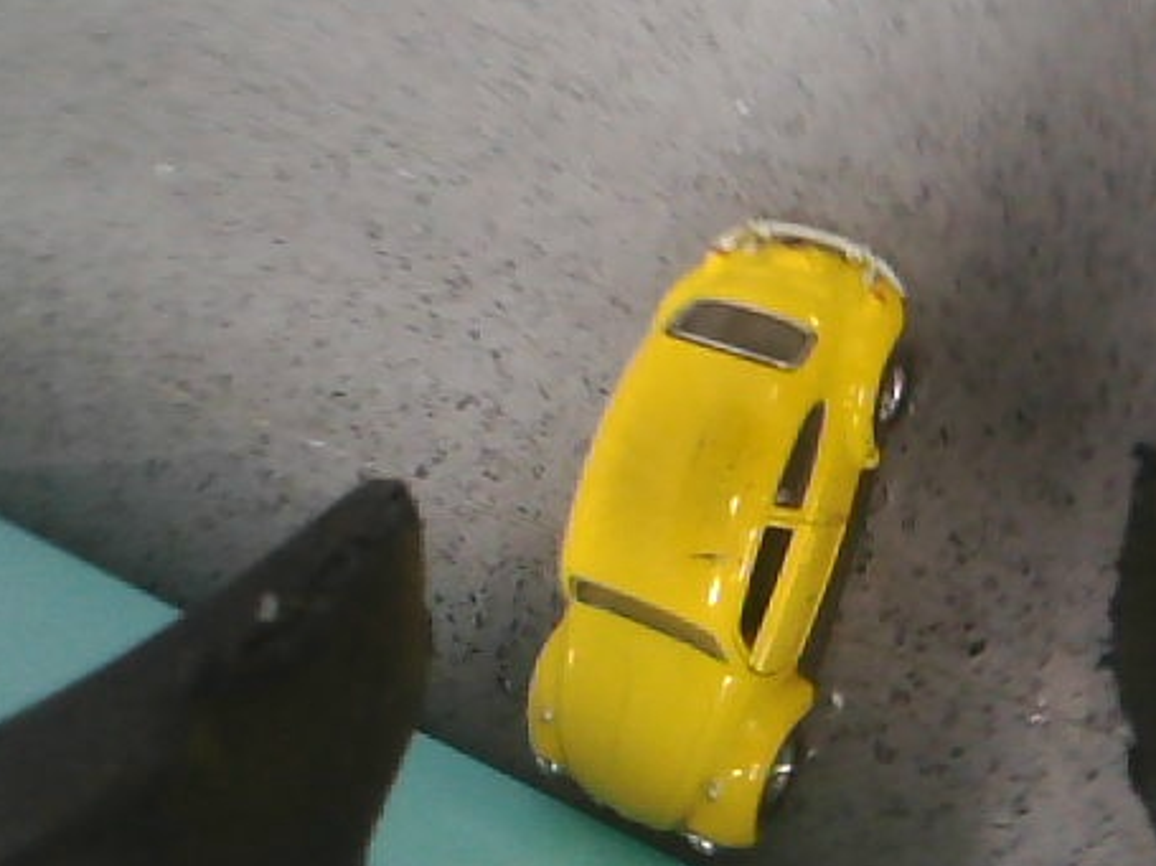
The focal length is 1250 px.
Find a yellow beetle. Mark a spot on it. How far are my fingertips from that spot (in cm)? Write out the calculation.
Where the fingertips would meet: pixel (753, 622), depth ≈ 11.6 cm
Yellow beetle: pixel (766, 382), depth ≈ 19.9 cm
Ahead = object depth - fingertip depth = 19.9 - 11.6 = 8.3 cm
Right of the fingertips ≈ 0.2 cm
Down from the fingertips ≈ -1.5 cm
Total distance = √(ahead² + right² + down²) = √(8.3² + 0.2² + (-1.5)²) = 8.4 cm
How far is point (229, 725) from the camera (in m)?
0.08
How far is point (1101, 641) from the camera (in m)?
0.21
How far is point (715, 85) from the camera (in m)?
0.26
